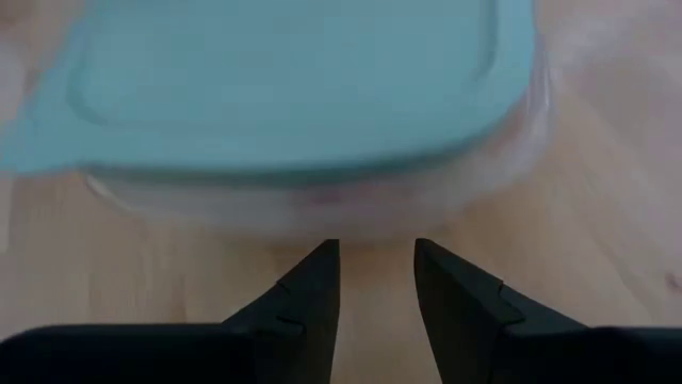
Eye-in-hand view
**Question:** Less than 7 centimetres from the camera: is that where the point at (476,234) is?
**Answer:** Nope.

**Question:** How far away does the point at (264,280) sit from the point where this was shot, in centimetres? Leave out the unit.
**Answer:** 15.6

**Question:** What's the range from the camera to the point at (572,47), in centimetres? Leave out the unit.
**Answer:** 19.7

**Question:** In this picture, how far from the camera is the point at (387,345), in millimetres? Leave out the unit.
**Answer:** 138

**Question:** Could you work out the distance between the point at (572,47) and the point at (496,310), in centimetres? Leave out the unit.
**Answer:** 20.1

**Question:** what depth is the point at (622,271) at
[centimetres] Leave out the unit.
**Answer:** 14.0

